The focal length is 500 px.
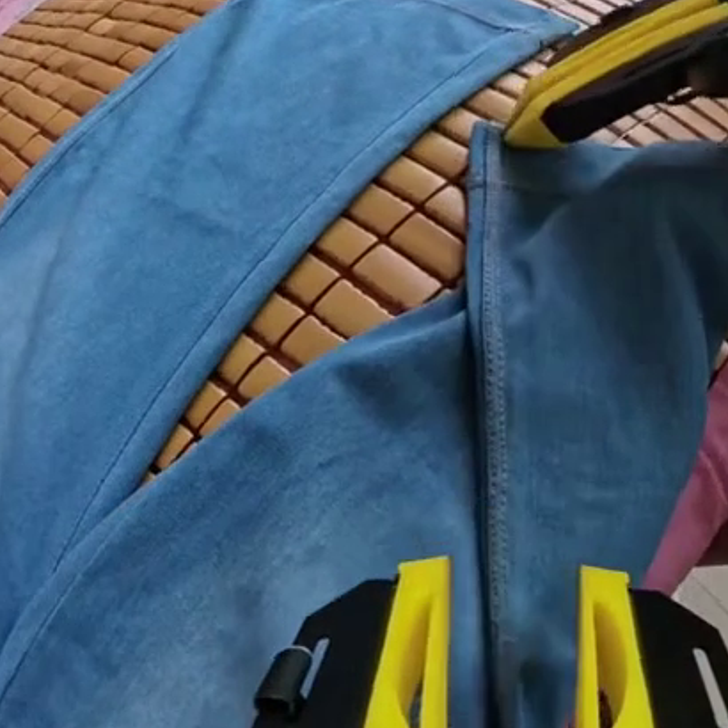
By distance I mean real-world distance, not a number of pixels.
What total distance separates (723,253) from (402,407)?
205 millimetres

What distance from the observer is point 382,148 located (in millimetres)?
317

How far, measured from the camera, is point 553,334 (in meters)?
0.229

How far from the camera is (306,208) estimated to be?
0.304 metres

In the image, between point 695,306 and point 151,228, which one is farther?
point 151,228

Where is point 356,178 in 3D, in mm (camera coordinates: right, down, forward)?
(-9, -111, 308)

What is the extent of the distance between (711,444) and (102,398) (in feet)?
1.094

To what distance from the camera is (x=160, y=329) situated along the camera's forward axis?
0.288 meters

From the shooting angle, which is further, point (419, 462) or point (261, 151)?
point (261, 151)

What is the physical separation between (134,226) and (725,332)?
363 mm

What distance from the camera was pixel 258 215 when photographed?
12.19 inches

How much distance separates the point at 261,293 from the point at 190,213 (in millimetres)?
91

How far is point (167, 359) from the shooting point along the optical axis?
0.278 metres

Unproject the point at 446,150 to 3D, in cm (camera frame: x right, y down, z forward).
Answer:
(4.2, -13.4, 31.0)

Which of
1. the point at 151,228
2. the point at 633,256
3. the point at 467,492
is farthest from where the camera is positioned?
the point at 151,228

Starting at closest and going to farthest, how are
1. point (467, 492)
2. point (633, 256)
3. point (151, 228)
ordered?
point (467, 492), point (633, 256), point (151, 228)

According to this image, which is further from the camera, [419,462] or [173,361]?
[173,361]

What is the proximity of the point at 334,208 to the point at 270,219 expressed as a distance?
0.037 meters

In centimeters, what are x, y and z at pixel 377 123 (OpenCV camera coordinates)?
(0.0, -15.8, 32.8)

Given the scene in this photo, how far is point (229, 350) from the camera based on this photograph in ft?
0.894

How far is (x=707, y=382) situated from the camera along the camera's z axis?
21.9 centimetres

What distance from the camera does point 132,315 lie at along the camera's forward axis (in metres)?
0.298

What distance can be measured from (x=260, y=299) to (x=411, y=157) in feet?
0.409
